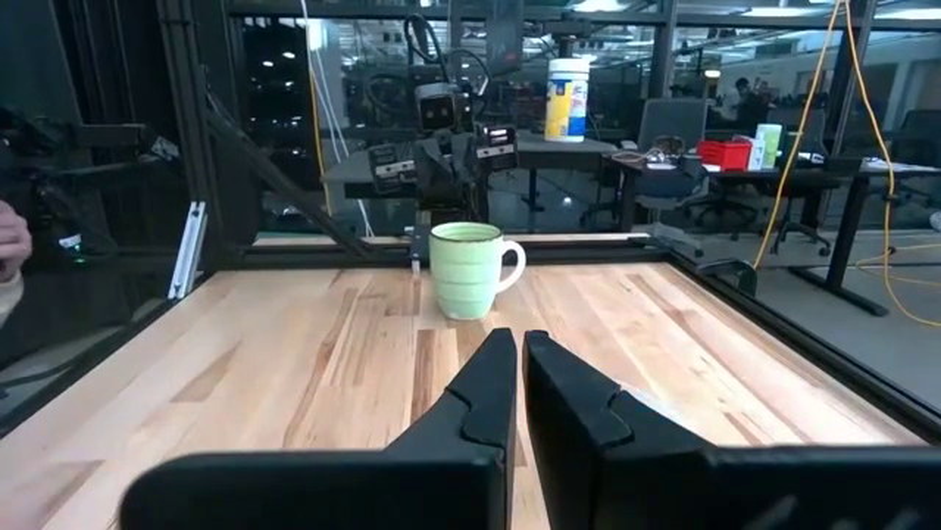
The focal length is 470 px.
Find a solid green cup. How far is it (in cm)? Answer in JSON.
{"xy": [468, 245], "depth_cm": 53.8}
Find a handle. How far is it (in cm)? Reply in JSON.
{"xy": [510, 245], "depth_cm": 59.7}
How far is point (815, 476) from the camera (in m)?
0.034
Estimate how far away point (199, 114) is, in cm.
66.6
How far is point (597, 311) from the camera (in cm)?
60.9
